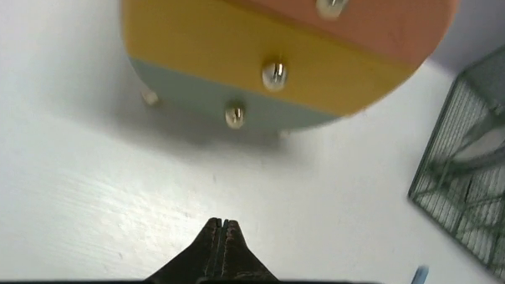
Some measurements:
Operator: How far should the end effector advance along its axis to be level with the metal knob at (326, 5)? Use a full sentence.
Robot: The fingertips would draw level with the metal knob at (326, 5) after a forward move of 0.116 meters.
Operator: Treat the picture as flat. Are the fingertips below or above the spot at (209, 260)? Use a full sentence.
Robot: In the picture, the fingertips are above the spot at (209, 260).
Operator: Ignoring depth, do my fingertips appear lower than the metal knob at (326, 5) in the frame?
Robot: Yes.
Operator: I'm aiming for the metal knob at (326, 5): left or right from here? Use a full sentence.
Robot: With respect to the fingers, the metal knob at (326, 5) is located on the right.
